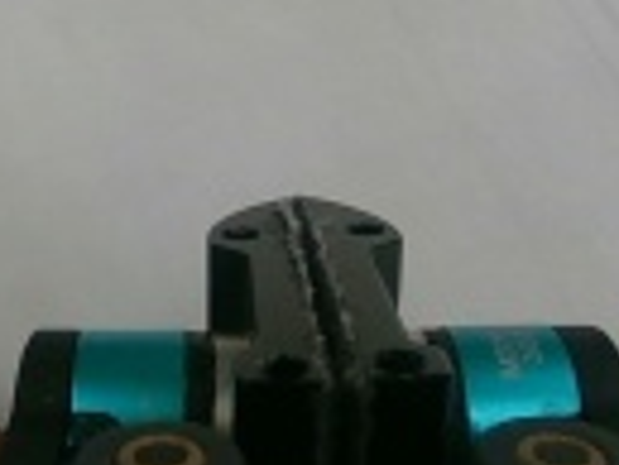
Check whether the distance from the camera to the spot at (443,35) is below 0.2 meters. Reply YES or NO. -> YES
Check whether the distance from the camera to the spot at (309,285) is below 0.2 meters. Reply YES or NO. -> YES
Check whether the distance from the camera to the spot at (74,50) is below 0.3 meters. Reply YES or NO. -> YES
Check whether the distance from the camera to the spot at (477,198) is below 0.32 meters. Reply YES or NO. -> YES
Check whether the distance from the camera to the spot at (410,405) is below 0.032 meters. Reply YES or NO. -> NO
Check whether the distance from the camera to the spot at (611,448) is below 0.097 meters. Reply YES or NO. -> YES
